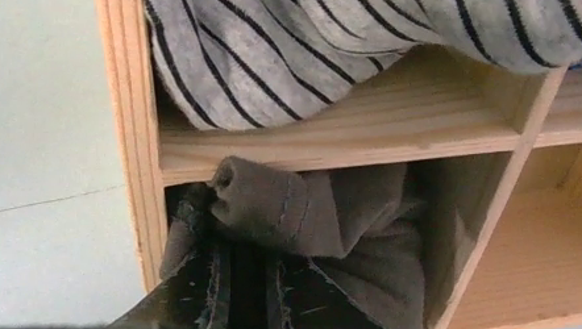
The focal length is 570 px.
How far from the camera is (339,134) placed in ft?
0.411

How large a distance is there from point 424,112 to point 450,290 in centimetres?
5.6

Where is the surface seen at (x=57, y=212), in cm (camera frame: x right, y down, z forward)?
(-7.2, 1.5, 16.9)

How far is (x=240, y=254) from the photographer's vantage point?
0.108 metres

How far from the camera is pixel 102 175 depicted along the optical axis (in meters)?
0.163

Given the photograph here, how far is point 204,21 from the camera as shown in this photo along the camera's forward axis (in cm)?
11.0

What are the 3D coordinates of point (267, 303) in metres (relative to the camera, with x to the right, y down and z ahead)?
(-0.004, 0.021, 0.087)

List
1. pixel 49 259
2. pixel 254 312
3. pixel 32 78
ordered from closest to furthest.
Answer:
pixel 254 312, pixel 32 78, pixel 49 259

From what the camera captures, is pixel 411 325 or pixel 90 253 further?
pixel 90 253

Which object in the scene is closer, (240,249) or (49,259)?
(240,249)

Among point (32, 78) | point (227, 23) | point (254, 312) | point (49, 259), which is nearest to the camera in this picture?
point (254, 312)

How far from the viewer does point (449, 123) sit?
128 mm

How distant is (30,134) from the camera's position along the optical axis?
0.148 metres

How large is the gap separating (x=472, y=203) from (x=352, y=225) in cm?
3.2

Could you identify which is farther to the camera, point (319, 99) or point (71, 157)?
point (71, 157)

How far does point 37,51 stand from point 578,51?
4.56 inches

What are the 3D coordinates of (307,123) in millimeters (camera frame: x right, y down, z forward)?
(3, -9, 128)

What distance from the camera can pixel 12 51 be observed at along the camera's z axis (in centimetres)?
13.1

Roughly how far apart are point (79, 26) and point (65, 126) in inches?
1.22

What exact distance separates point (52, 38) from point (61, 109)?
2.1 centimetres

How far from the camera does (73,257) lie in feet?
0.603

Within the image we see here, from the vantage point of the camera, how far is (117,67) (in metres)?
0.103

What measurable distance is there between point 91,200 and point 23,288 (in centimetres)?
5.0
